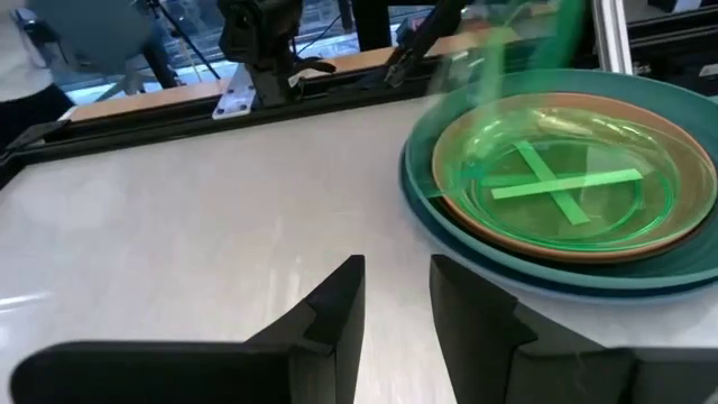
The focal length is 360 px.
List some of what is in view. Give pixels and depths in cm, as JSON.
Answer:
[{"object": "dark teal plate", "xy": [443, 219], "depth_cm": 24.5}, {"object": "brown-orange plate", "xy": [583, 107], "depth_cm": 30.4}, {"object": "translucent green plate", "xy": [561, 185], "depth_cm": 25.9}]

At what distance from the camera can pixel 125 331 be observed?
27.0cm

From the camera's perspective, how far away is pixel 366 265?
278mm

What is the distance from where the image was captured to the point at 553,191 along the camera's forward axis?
258 mm

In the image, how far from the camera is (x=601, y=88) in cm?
32.0

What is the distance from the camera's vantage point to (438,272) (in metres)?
0.093

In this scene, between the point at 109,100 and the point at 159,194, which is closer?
the point at 159,194

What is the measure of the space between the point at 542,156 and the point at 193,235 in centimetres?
30.7

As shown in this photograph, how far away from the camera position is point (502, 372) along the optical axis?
0.062 m

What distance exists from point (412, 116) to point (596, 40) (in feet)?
0.666

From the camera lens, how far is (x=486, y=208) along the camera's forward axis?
258 millimetres

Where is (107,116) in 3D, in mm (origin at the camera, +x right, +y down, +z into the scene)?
(-366, -129, 516)

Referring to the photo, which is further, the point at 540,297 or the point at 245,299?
the point at 245,299

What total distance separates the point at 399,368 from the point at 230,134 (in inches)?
13.91

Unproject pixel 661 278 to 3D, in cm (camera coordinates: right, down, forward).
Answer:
(16.3, 4.0, 19.6)

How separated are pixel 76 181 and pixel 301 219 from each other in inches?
12.25

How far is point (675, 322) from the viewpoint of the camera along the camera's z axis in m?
0.212

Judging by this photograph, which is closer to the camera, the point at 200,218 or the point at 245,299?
the point at 245,299
